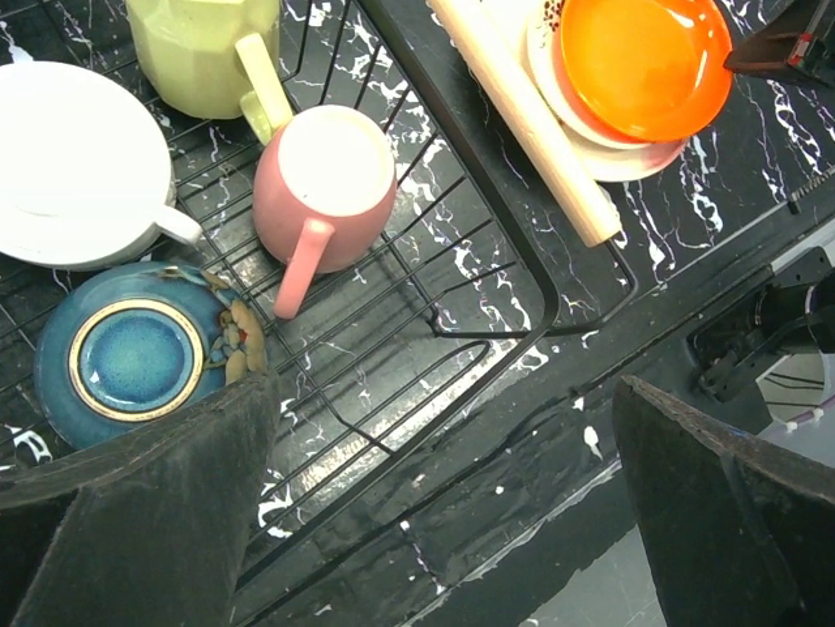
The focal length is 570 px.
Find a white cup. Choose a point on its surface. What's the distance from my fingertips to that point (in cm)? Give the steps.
Where the fingertips would meet: pixel (443, 386), depth ~ 14.9 cm
White cup: pixel (50, 160), depth ~ 28.4 cm
Ahead = object depth - fingertip depth = 28.4 - 14.9 = 13.5 cm
Right of the fingertips ~ -20.3 cm
Down from the fingertips ~ -9.9 cm
Straight-line distance = sqrt(ahead**2 + right**2 + down**2) = sqrt(13.5**2 + (-20.3)**2 + (-9.9)**2) = 26.3 cm
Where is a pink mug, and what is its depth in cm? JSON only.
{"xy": [326, 179], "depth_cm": 27.8}
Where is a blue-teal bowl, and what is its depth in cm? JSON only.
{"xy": [153, 333], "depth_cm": 27.9}
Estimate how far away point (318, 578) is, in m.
0.39
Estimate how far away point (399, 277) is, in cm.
42.2
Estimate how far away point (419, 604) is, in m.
0.41
